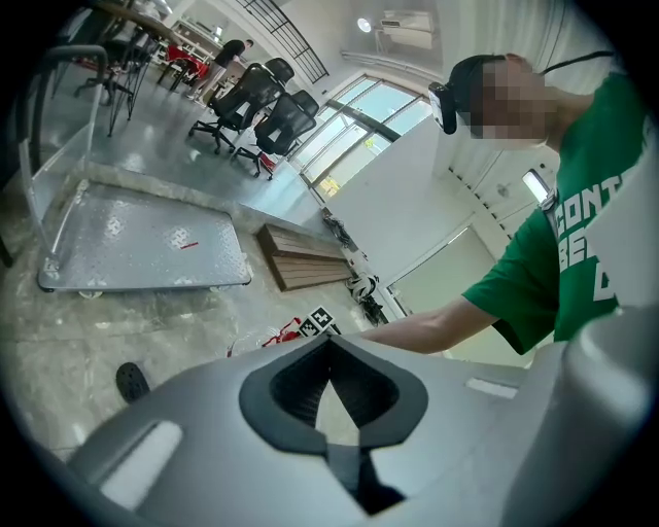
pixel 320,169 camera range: 422.9 cm.
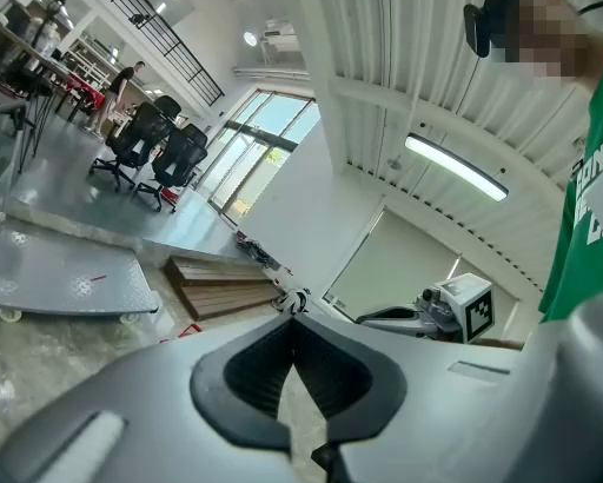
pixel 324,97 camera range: 178.4 cm.
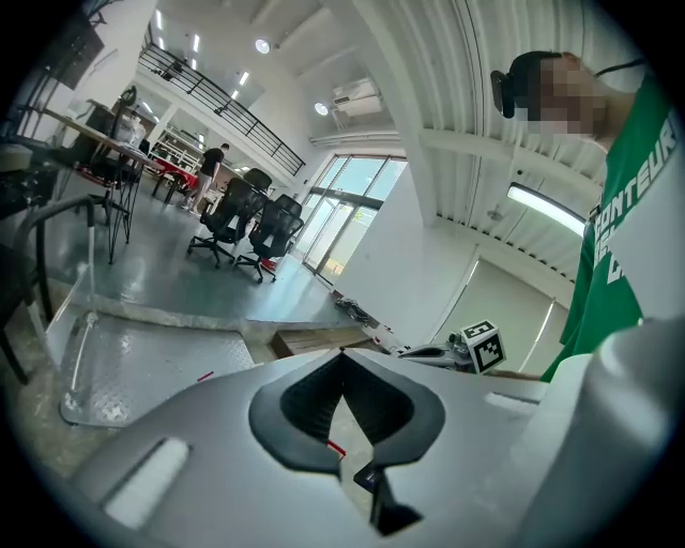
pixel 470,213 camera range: 219.5 cm.
